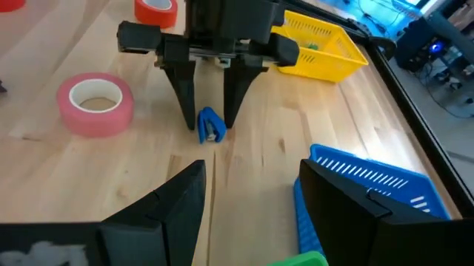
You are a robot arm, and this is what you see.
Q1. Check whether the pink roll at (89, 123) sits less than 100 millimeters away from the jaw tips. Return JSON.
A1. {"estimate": false}

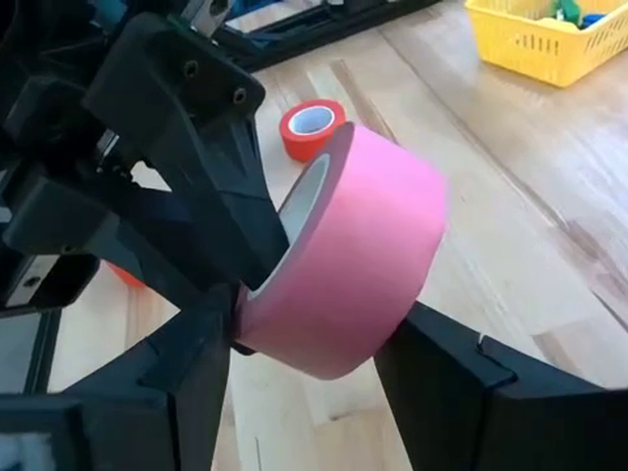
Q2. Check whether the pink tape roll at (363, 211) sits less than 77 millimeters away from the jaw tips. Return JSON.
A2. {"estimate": true}

